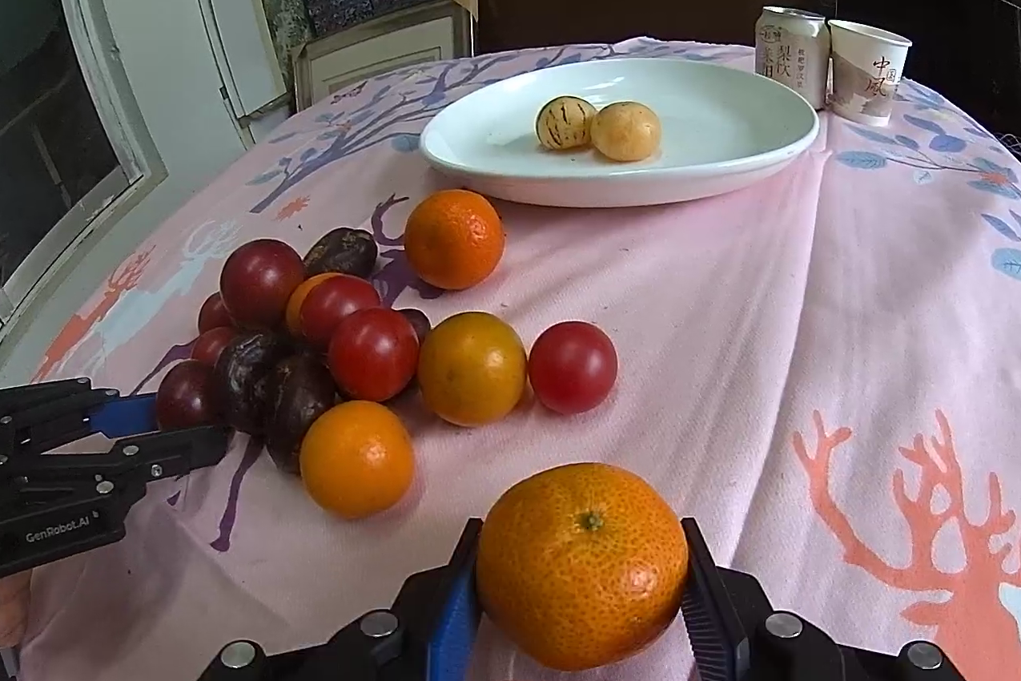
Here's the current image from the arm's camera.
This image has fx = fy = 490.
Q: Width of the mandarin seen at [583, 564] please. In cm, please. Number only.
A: 4.4
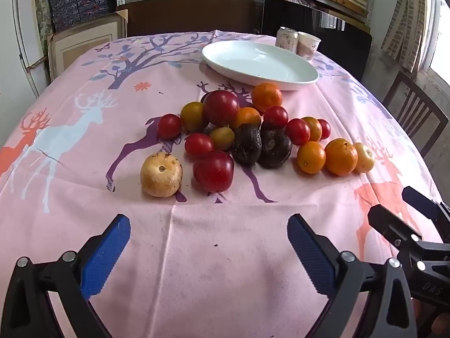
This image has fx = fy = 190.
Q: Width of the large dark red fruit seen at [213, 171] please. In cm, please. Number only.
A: 3.7
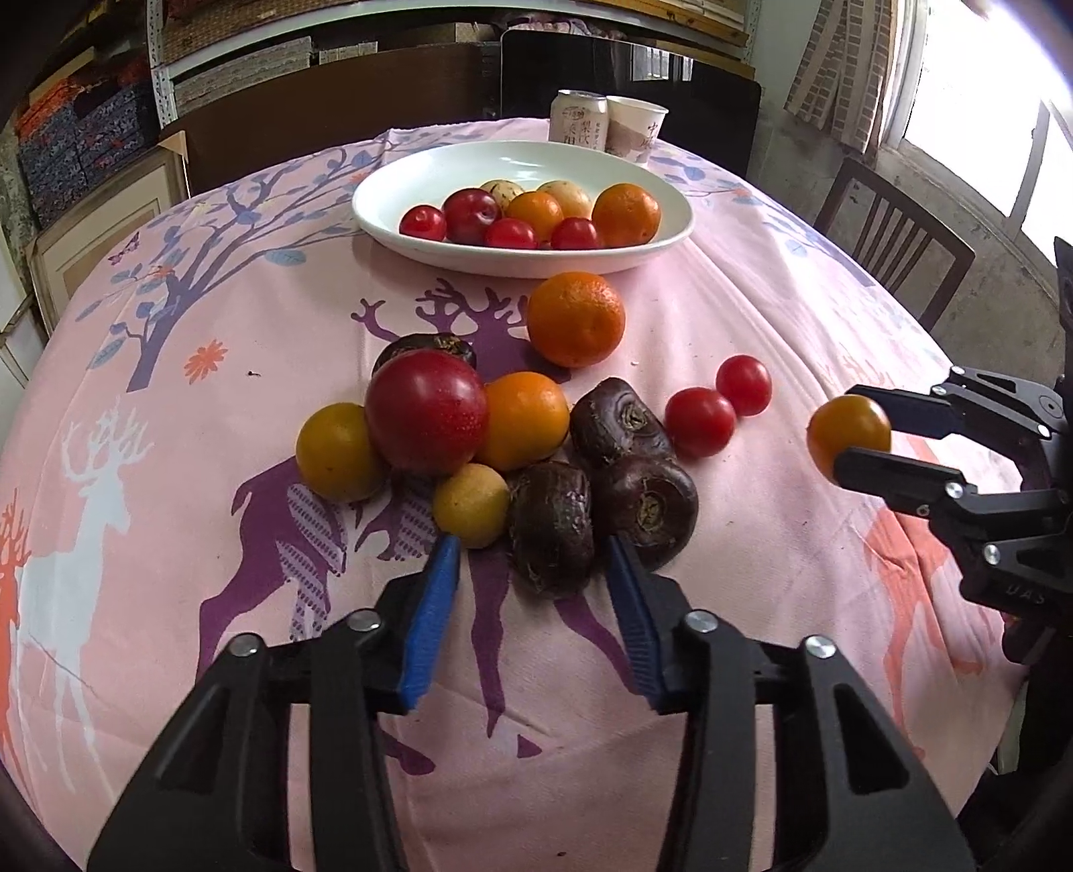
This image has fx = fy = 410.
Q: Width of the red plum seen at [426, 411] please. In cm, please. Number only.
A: 3.9
